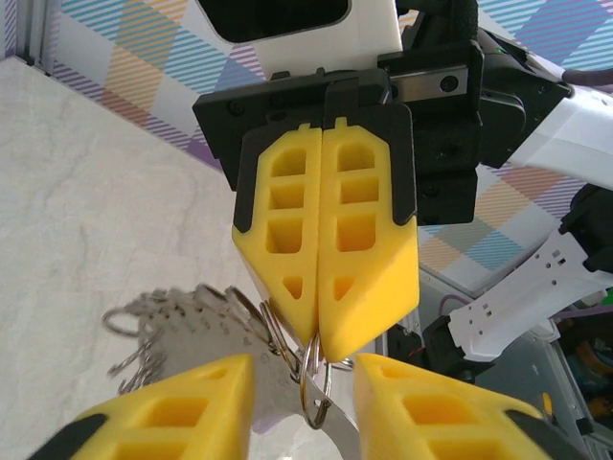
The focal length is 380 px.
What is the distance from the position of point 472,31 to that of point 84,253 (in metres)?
0.455

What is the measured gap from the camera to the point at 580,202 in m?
0.371

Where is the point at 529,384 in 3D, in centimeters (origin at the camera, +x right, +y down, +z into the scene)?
(47.4, 31.9, 77.3)

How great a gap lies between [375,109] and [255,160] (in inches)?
1.55

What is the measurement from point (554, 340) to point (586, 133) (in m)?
0.925

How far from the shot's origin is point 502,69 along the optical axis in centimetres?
19.7

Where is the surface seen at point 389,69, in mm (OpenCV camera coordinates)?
(31, -57, 132)

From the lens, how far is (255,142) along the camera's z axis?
0.119 m

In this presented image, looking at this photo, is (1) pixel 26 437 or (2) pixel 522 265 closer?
(1) pixel 26 437

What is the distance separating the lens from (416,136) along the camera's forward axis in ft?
0.452

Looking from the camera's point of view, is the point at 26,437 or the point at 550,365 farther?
the point at 550,365

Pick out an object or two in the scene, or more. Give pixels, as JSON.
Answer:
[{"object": "key", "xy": [273, 412]}, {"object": "keyring", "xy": [269, 322]}]

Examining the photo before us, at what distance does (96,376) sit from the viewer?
1.233ft

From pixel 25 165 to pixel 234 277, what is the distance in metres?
0.309

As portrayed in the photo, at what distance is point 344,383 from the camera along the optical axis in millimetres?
531

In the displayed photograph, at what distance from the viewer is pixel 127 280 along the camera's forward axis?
45.8 cm

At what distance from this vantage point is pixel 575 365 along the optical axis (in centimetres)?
244.1

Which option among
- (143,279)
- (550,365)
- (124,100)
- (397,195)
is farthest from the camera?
(550,365)
